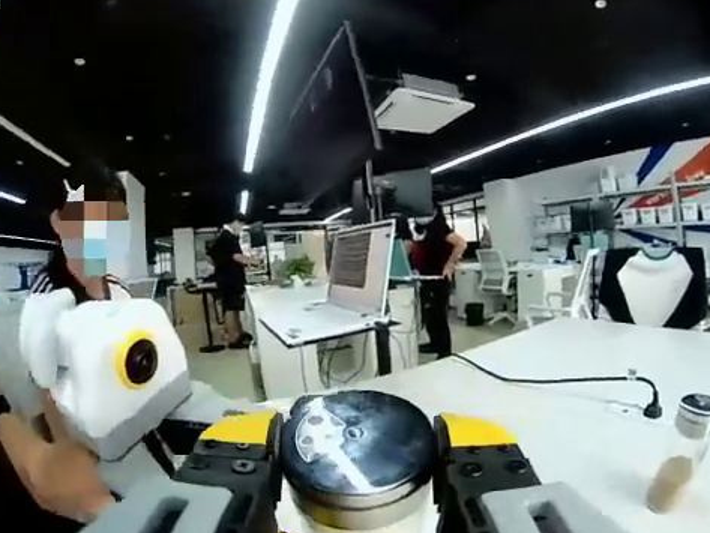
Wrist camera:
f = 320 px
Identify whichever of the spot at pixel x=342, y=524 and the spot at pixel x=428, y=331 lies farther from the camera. the spot at pixel x=428, y=331
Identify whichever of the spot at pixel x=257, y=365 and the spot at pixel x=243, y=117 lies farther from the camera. the spot at pixel x=243, y=117
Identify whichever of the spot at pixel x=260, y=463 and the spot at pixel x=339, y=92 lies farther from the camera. the spot at pixel x=339, y=92
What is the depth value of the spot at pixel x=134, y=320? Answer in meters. 0.118m
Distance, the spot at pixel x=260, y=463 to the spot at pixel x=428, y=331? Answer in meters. 2.567m
